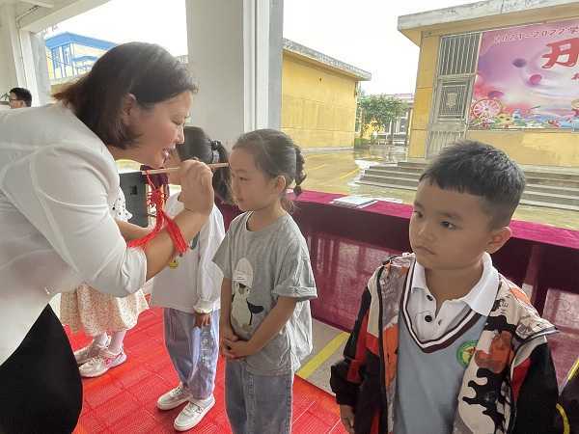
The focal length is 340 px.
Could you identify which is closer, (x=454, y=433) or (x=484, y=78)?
(x=454, y=433)

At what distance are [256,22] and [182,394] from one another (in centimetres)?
200

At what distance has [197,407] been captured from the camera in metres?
1.49

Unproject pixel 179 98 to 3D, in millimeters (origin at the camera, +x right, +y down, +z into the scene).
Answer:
(-265, -286, 819)

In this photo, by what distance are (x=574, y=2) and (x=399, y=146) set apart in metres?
0.81

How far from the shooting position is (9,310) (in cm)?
73

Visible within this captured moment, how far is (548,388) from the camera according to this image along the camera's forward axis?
0.65 meters

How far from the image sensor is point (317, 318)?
2.24 m

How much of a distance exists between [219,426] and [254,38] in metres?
2.00

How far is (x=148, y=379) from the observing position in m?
1.71

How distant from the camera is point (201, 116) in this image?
7.30 ft

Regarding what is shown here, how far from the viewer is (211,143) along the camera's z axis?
1.50m

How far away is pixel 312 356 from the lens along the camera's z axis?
6.38ft

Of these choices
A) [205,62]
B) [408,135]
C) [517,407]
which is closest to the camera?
[517,407]

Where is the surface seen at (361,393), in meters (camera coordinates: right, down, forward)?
(0.18, 0.44, 0.85)

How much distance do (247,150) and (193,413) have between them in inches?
45.9

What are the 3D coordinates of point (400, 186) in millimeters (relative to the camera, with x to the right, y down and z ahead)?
(609, -166, 1850)

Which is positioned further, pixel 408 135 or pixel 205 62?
pixel 205 62

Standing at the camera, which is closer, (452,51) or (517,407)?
(517,407)

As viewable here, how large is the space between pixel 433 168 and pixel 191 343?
121 centimetres

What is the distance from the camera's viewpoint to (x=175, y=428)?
1435 millimetres

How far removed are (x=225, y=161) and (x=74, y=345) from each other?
1411mm

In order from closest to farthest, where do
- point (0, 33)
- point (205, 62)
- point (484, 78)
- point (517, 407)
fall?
point (517, 407), point (484, 78), point (205, 62), point (0, 33)
